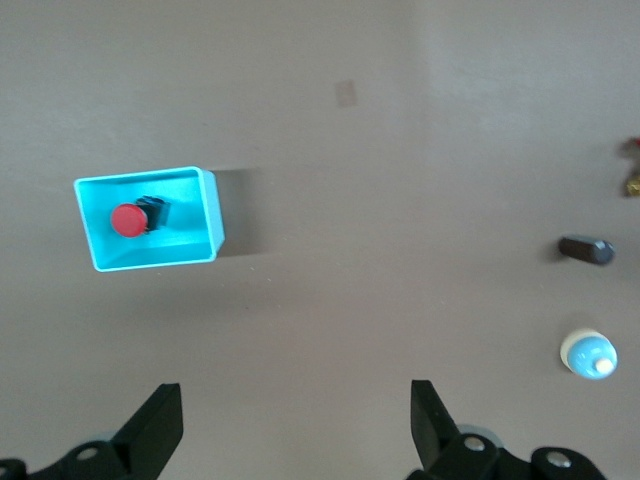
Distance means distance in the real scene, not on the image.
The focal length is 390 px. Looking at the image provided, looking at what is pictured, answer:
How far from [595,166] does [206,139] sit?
48.8 centimetres

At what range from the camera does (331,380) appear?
55.7 cm

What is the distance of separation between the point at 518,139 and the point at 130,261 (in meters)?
0.49

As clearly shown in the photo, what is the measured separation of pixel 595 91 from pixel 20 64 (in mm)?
690

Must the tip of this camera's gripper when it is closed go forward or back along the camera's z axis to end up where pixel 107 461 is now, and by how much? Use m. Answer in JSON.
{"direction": "back", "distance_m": 0.064}

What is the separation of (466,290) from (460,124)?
0.22 metres

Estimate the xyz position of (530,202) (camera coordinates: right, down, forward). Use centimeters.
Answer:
(26.6, -5.4, 49.4)

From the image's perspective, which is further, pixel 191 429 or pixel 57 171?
pixel 191 429

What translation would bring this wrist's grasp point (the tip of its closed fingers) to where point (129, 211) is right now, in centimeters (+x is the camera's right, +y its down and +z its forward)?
(-20.2, -9.8, 25.9)

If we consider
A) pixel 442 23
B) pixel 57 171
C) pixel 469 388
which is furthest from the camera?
pixel 469 388

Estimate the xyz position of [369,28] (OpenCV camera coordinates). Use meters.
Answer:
(0.054, -0.251, 0.448)

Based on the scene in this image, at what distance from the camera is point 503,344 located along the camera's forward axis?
54.1 cm

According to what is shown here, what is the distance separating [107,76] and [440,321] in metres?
0.53

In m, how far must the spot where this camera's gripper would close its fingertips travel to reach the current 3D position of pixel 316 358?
0.40

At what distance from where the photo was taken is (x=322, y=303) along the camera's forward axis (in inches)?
20.83

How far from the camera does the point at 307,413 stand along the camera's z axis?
1.874 ft

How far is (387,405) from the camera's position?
1.858ft

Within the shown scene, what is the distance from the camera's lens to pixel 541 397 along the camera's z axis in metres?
0.56

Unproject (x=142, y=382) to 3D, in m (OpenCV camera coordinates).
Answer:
(-0.263, 0.201, 0.561)

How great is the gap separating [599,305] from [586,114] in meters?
0.26

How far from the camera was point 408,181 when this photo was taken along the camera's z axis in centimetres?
48.9

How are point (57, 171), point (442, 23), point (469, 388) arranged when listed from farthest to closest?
1. point (469, 388)
2. point (57, 171)
3. point (442, 23)

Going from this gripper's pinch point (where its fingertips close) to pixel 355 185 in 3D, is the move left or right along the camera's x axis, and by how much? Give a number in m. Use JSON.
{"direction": "right", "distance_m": 0.051}

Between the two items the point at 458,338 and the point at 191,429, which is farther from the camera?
the point at 191,429

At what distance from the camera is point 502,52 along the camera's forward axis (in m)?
0.45

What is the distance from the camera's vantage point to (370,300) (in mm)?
527

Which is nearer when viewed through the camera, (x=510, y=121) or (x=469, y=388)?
(x=510, y=121)
